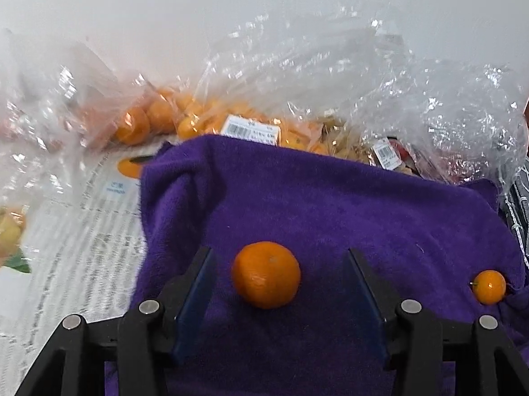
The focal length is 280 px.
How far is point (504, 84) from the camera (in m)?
0.225
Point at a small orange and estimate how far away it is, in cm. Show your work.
Location: (265, 271)
Endpoints: (233, 262), (298, 287)
Apparent size = sqrt((298 - 233)**2 + (287 - 262)**2) = 70 px
Real size ~ 3.9 cm
Distance from the camera = focal length * real size / apparent size = 280 * 3.9 / 70 = 15.6 cm
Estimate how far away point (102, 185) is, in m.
0.203
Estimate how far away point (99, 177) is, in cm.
20.8
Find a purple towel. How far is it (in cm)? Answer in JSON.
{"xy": [290, 374], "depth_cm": 12.2}
